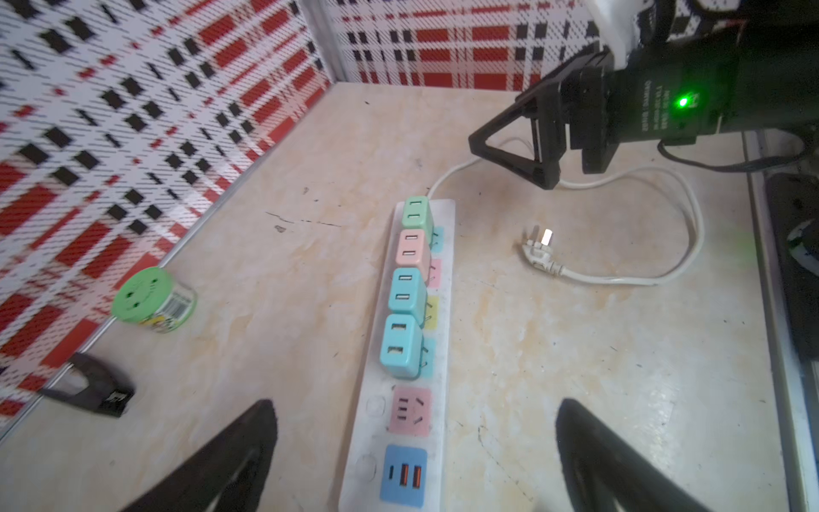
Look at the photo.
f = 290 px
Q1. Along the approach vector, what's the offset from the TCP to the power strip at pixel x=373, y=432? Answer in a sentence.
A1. The forward distance from the fingertips along the gripper's pointing direction to the power strip at pixel x=373, y=432 is 0.092m.

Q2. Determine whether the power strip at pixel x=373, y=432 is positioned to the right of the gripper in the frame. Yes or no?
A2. no

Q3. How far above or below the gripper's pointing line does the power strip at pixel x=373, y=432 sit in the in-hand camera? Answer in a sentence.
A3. Aligning the fingers with the power strip at pixel x=373, y=432, as seen in the wrist camera, takes a vertical move of 0.146m down.

